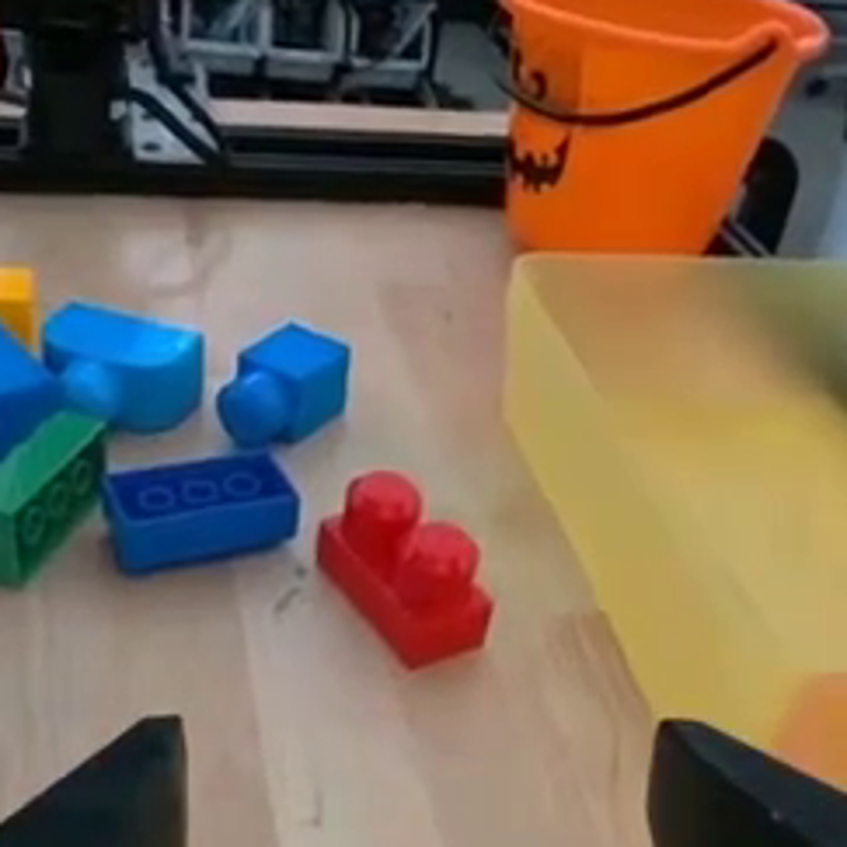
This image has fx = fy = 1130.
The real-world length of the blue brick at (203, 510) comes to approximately 2.6 inches.
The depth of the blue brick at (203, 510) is 15.0 inches.
